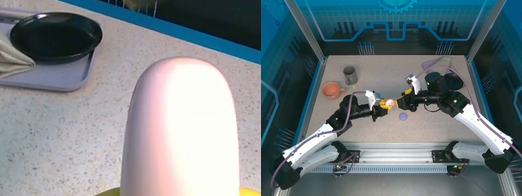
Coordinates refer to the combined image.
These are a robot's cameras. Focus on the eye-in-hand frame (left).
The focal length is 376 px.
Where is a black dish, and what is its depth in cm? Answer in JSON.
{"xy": [56, 36], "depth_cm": 64.2}
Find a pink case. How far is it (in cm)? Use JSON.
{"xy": [179, 170], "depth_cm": 5.6}
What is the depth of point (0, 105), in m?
0.506
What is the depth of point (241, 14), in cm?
74.3
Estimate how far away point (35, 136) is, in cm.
47.0
